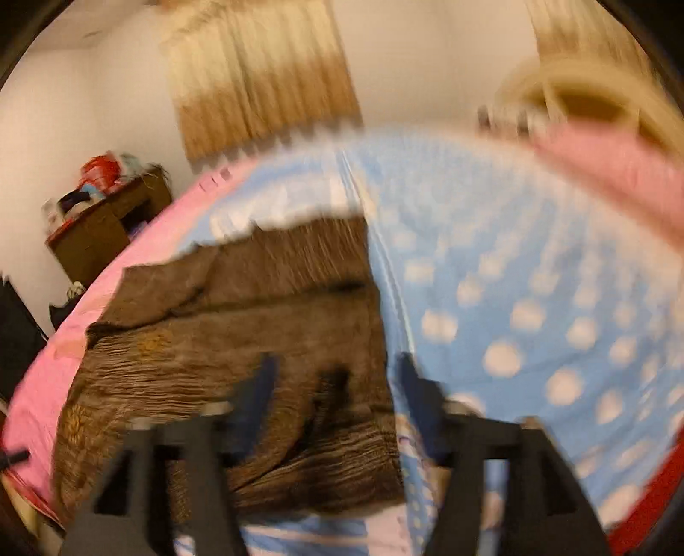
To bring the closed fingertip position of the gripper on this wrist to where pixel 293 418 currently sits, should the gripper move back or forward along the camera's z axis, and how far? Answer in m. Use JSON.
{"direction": "forward", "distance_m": 0.028}

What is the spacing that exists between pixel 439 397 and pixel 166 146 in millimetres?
2639

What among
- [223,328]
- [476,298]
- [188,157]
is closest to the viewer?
[476,298]

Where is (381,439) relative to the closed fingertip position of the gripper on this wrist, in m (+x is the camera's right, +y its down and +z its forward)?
(0.028, 0.049, 0.005)

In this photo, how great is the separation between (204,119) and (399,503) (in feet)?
7.97

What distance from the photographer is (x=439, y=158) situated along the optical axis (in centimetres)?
53.9

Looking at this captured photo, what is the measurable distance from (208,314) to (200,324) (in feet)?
0.05

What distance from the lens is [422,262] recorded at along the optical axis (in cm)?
25.4

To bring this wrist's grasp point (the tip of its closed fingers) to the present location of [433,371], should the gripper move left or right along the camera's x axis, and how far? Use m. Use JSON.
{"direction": "right", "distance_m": 0.067}

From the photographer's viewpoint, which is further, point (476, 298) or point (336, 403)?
point (476, 298)

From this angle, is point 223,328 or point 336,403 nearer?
point 336,403

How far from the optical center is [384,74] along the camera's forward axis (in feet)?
5.09

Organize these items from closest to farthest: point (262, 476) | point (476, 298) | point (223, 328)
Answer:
point (262, 476), point (476, 298), point (223, 328)

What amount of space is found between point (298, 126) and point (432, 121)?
1174mm

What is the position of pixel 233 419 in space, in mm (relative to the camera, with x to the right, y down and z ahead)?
(-33, 42, 75)

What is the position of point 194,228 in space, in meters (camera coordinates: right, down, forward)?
(-0.302, -0.140, 0.500)

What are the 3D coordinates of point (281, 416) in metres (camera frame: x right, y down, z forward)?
(-0.035, 0.084, 0.161)

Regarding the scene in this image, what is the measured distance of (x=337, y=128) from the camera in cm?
187.2

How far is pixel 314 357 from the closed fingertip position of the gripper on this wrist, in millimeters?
65

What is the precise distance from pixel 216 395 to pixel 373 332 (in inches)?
5.26

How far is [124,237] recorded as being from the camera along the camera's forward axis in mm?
1356

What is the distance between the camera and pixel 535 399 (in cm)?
12.6

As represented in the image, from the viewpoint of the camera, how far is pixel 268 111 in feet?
5.44

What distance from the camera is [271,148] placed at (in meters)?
1.94

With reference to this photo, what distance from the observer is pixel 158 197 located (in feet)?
5.89

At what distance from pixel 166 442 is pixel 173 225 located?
68.5 cm
